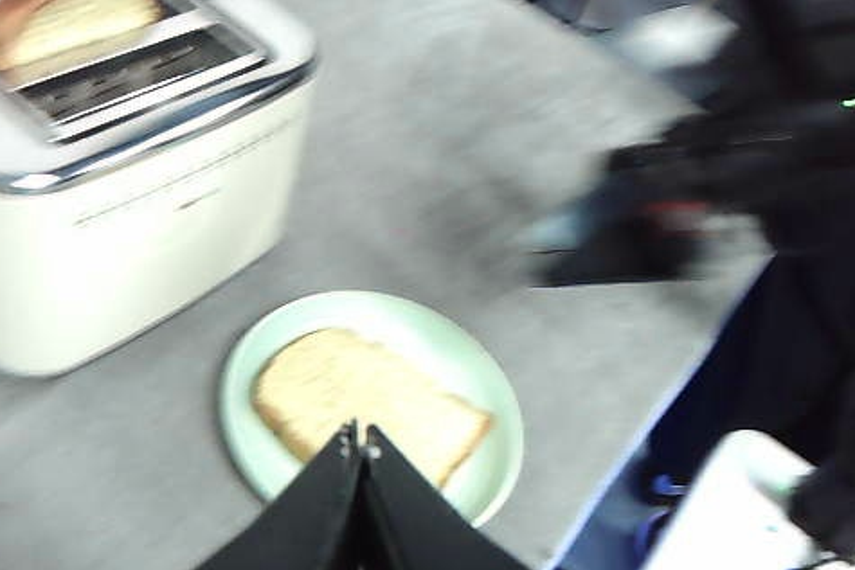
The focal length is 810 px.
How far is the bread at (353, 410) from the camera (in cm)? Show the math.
True size: about 13.8 cm
Edge pixels: (274, 358), (450, 473)
Size in pixels = sqrt((450 - 274)^2 + (473 - 358)^2) = 210 px
Distance from the camera = focal length * true size / size in pixels = 810 * 13.8 / 210 = 53.2 cm
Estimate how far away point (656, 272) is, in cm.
49.0
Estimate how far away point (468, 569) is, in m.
0.09
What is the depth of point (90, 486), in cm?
48.7
